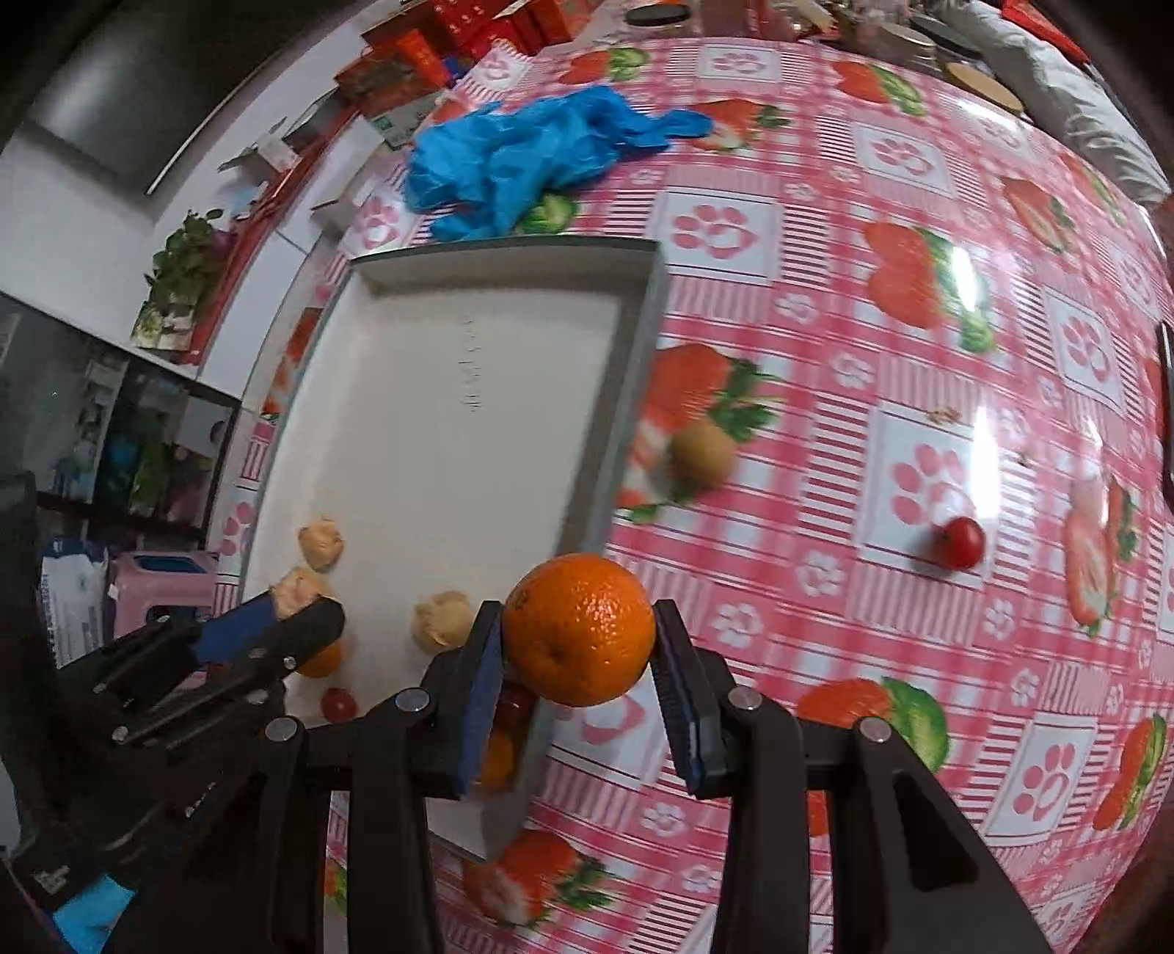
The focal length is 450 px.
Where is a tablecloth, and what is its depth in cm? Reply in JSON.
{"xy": [844, 587], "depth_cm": 16.2}
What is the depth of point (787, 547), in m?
0.173
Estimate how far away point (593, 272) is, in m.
0.213
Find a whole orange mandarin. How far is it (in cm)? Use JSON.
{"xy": [580, 638], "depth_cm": 9.8}
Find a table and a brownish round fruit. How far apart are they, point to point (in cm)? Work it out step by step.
Table: at (880, 367), depth ≈ 17.1 cm
Brownish round fruit: at (704, 454), depth ≈ 17.1 cm
Gap in the image plane ≈ 10.4 cm
Depth gap = 17.1 − 17.1 = 0.0 cm
Total distance = √(gap in the image plane² + depth gap²) = √(10.4² + 0.0²) = 10.4 cm
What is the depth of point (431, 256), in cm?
23.0
